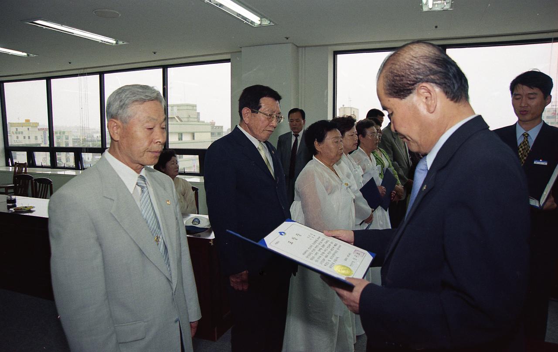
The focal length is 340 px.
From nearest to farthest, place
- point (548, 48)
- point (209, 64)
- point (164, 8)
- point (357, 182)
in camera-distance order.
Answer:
point (357, 182) < point (164, 8) < point (548, 48) < point (209, 64)

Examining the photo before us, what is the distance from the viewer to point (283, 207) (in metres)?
2.02

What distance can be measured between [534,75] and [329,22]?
3137mm

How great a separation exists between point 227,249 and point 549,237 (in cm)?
220

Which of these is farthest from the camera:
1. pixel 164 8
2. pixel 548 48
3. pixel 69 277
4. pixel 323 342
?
pixel 548 48

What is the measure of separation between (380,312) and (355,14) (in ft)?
14.7

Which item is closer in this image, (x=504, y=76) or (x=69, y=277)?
(x=69, y=277)

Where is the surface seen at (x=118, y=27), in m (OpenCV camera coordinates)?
(-2.40, -2.23, 5.04)

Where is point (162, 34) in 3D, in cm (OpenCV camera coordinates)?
(-186, -227, 539)

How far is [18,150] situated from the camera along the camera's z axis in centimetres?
973

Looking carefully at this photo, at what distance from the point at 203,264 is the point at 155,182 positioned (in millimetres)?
1344

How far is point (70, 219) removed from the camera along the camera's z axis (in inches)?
44.1

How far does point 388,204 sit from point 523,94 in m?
1.36

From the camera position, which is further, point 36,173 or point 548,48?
point 36,173

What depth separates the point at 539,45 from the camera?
5.38 m

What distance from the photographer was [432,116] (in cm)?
92

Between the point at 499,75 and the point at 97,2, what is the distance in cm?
602

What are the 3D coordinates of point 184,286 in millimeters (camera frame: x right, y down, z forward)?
(-450, 523, 1595)

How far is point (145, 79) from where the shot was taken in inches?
315

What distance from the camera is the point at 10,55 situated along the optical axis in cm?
679

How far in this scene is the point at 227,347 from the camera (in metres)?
2.64

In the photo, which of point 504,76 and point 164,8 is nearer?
point 164,8

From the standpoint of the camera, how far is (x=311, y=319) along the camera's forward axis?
2.33 metres
